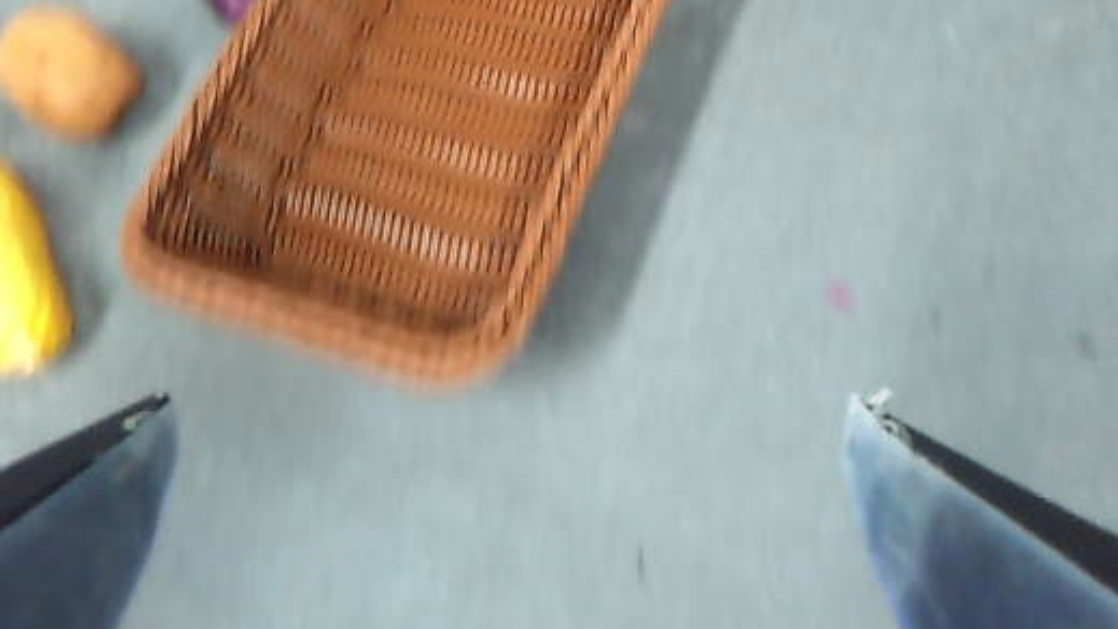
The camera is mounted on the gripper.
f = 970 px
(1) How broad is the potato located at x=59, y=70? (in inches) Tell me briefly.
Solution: For the potato located at x=59, y=70, the width is 2.8 in.
